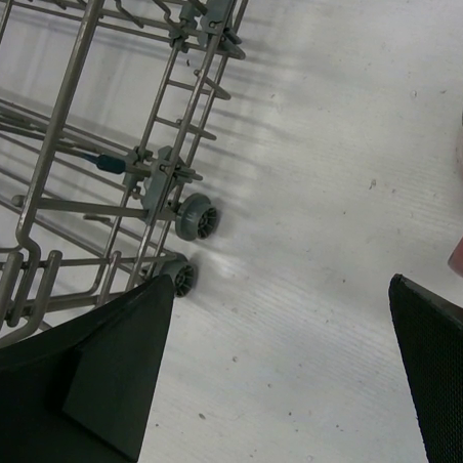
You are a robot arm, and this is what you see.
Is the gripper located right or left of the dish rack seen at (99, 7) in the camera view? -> right
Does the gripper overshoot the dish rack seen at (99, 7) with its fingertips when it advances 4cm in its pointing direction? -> no
